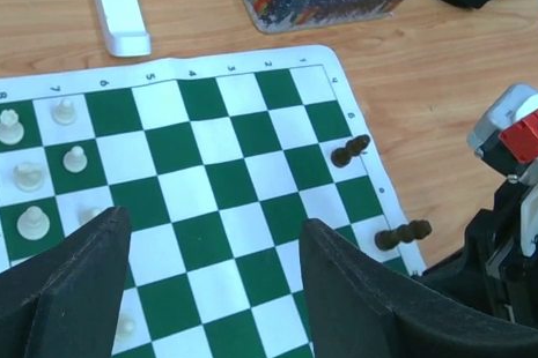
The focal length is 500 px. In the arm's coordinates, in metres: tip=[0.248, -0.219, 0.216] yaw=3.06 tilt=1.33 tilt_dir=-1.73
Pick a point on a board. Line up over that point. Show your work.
Board: at (208, 133)
Spot straight below the gripper: (111, 317)
Offset right in the image ≈ 0.059 m
Offset up in the image ≈ 0.145 m
Image right, in the arm's axes = (cos(yaw), sin(yaw)) = (cos(3.06), sin(3.06)) = (-0.997, 0.082)
Image up, in the arm's axes = (-sin(yaw), cos(yaw)) = (-0.082, -0.997)
Move = offset right · image right + offset up · image up = 0.059 · (-0.997, 0.082) + 0.145 · (-0.082, -0.997) = (-0.071, -0.140) m
Target = tip + move = (0.248, -0.219) + (-0.071, -0.140) = (0.177, -0.359) m
Distance to move = √((-0.071)² + (-0.140)²) = 0.157 m
Lined up before the move (within 0.02 m)? 0.157 ≥ 0.02, so no
